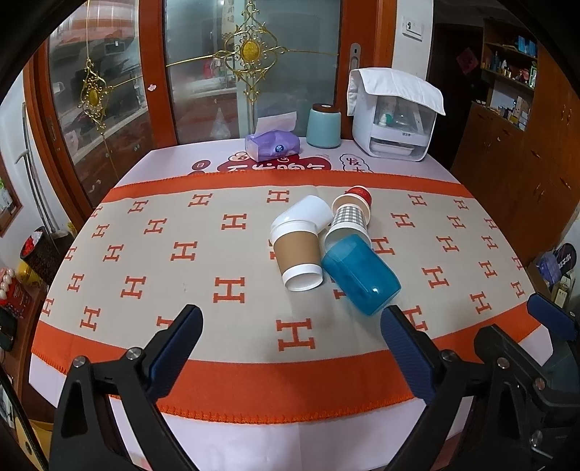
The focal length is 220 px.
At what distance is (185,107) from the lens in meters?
0.632

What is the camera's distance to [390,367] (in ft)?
0.764

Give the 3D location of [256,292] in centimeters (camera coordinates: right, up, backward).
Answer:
(-4.6, -6.7, -31.0)

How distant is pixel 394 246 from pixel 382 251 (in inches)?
1.23

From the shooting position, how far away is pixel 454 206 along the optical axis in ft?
1.584

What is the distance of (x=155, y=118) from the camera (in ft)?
2.014

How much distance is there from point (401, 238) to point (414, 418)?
315 mm

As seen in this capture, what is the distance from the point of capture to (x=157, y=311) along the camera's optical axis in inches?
10.90

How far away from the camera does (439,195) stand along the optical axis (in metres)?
0.512

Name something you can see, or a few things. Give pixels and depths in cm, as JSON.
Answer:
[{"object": "white cup", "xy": [308, 214], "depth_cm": 34.4}, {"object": "purple tissue pack", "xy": [272, 145], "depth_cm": 56.4}, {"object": "blue translucent cup", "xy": [361, 274], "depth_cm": 27.4}, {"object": "teal canister", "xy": [323, 125], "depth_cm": 60.3}, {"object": "checked paper cup", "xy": [348, 221], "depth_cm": 31.8}, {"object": "table", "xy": [254, 428], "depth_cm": 18.5}]

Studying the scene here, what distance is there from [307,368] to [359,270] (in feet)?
0.458

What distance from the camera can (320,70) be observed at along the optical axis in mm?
587

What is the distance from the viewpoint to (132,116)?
130.9 cm

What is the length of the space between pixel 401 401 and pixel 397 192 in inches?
18.13

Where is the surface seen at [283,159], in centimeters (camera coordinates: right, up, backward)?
(-1.4, 24.0, -59.5)

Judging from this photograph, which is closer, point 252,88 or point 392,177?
point 392,177

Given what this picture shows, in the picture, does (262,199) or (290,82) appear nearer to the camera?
(262,199)
